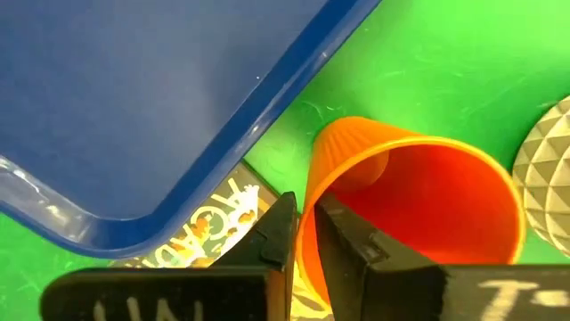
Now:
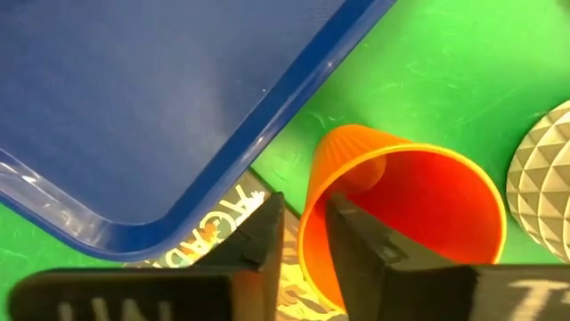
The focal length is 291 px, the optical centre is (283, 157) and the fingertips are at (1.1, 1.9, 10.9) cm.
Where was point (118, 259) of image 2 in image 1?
[106, 256]
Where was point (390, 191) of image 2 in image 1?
[393, 185]
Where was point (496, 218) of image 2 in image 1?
[513, 215]
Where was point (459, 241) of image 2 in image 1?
[468, 240]
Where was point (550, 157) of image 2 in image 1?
[560, 149]
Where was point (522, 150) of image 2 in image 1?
[529, 142]
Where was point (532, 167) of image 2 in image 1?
[540, 160]
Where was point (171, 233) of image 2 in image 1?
[160, 228]
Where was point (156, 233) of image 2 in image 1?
[144, 228]
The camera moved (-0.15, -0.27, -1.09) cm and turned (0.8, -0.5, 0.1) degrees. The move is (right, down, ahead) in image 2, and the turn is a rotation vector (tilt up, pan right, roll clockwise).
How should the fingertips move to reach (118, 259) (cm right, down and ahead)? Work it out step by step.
Match in image 1: (106, 256)
Lens distortion: small
Corrected for the turn = (106, 256) rotated by (-0.8, 0.5, -0.1) degrees = (109, 260)
Parallax in x = 109 - 118 = -9 px, too small to triangulate
Estimated depth ≈ 22.5 cm
Right of the camera = (x - centre x) · depth / focal length = (118 - 283) · 22.5 / 291 = -12.8 cm
Down from the camera = (y - centre y) · depth / focal length = (259 - 157) · 22.5 / 291 = 7.9 cm
Offset = (right, down, depth) - fingertips = (-12.8, 7.9, 22.5) - (1.1, 1.9, 10.9) = (-13.9, 6.0, 11.6) cm
Between the fingers? no
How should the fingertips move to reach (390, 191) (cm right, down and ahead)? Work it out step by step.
Match in image 1: (393, 185)
Lens distortion: small
Corrected for the turn = (393, 185) rotated by (-0.8, 0.5, -0.1) degrees = (396, 189)
Parallax in x = 396 - 390 = 6 px, too small to triangulate
Estimated depth ≈ 18.4 cm
Right of the camera = (x - centre x) · depth / focal length = (390 - 283) · 18.4 / 291 = 6.8 cm
Down from the camera = (y - centre y) · depth / focal length = (191 - 157) · 18.4 / 291 = 2.1 cm
Offset = (right, down, depth) - fingertips = (6.8, 2.1, 18.4) - (1.1, 1.9, 10.9) = (5.7, 0.2, 7.5) cm
Between the fingers? no
